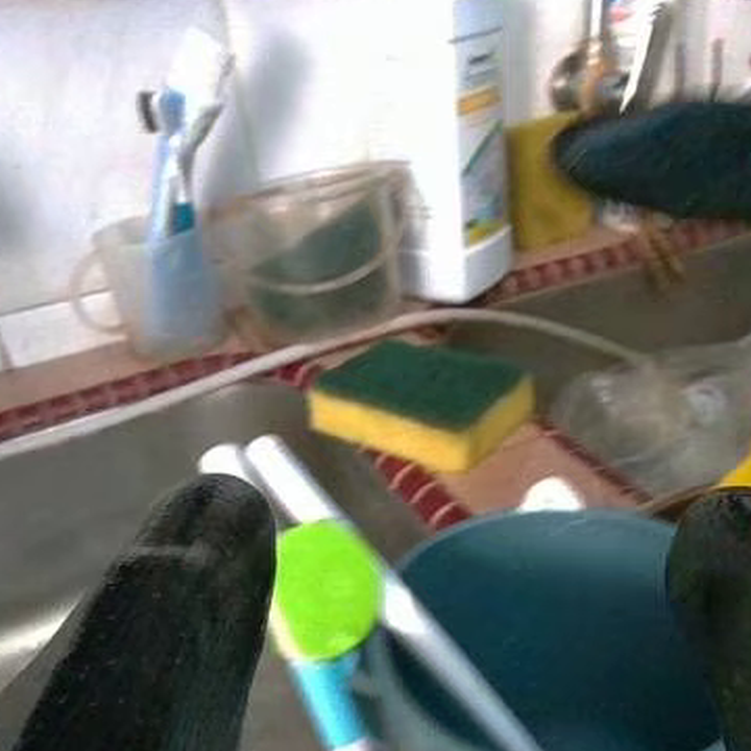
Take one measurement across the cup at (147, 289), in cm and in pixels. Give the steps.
True size ≈ 8.4 cm
Opposite edges: (147, 220), (147, 355)
Apparent size = 355 - 220 = 135 px
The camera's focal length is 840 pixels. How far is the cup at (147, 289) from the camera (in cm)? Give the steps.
Depth = focal length * true size / apparent size = 840 * 8.4 / 135 = 52.3 cm
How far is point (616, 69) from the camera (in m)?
0.606
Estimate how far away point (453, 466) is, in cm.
40.2
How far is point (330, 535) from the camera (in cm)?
18.0
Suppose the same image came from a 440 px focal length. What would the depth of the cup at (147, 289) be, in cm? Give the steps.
Depth = focal length * true size / apparent size = 440 * 8.4 / 135 = 27.4 cm
